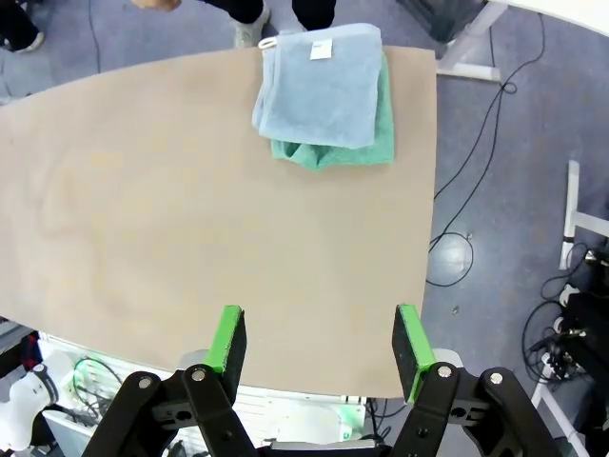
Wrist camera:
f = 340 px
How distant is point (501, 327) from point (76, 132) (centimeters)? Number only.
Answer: 177.7
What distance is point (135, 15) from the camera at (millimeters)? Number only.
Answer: 1375
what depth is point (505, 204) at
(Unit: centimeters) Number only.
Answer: 132.9
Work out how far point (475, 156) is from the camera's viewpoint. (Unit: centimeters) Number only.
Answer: 131.5
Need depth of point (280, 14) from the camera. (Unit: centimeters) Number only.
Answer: 129.2
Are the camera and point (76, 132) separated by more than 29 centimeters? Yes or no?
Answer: Yes.
